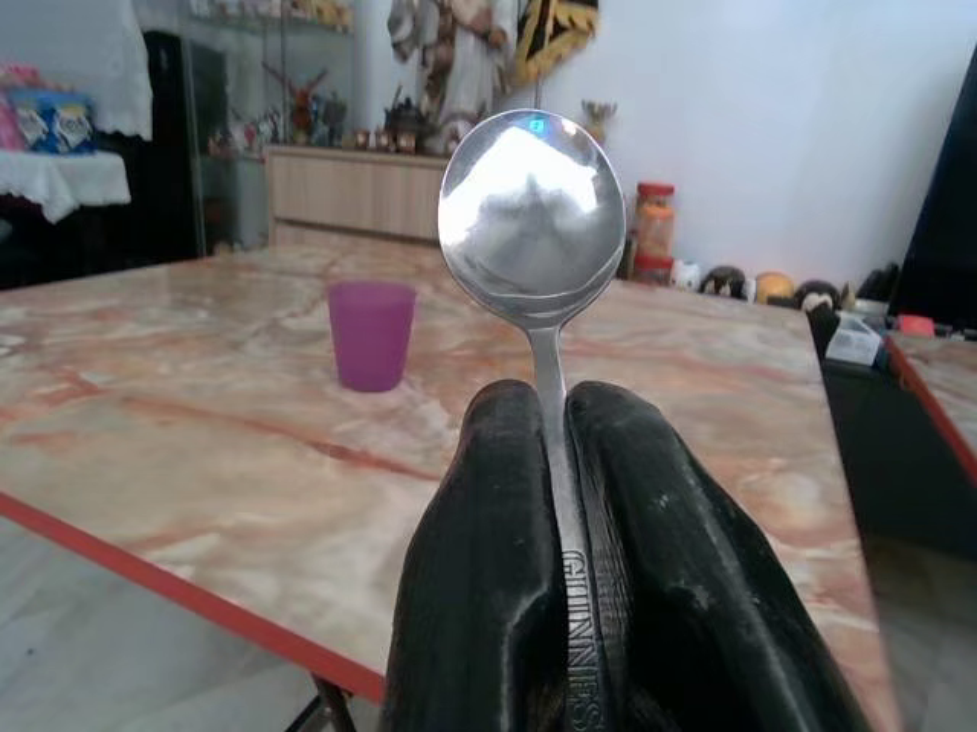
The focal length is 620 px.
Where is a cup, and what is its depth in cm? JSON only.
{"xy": [374, 354], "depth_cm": 47.3}
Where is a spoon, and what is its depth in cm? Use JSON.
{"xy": [530, 206], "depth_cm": 12.7}
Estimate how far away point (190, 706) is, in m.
0.959
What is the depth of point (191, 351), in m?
0.549
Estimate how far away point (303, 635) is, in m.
0.254
